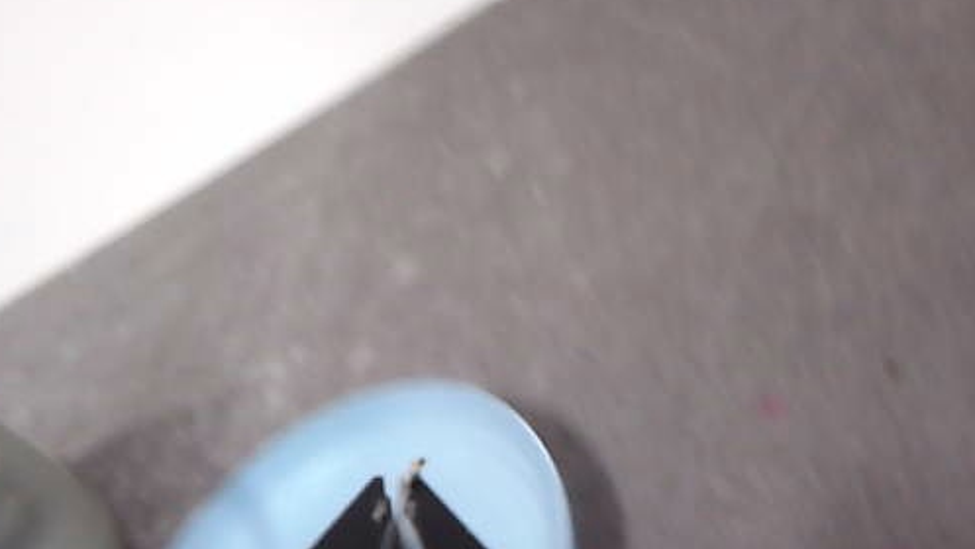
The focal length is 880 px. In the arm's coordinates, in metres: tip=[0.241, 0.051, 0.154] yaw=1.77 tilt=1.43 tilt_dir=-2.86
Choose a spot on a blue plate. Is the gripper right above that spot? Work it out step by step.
Blue plate: pixel (479, 451)
Where the gripper would land: below the picture
Error right in the picture ≈ -0.036 m
Error up in the picture ≈ 0.167 m
Picture right, in the arm's axes = (cos(yaw), sin(yaw)) = (cos(1.77), sin(1.77)) = (-0.198, 0.980)
Picture up, in the arm's axes = (-sin(yaw), cos(yaw)) = (-0.980, -0.198)
Move = error right · picture right + error up · picture up = -0.036 · (-0.198, 0.980) + 0.167 · (-0.980, -0.198) = (-0.157, -0.068) m
New position = tip + move = (0.241, 0.051) + (-0.157, -0.068) = (0.084, -0.017) m
Distance to move = √((-0.157)² + (-0.068)²) = 0.171 m
Lined up (within 0.02 m)? 0.171 ≥ 0.02, so no
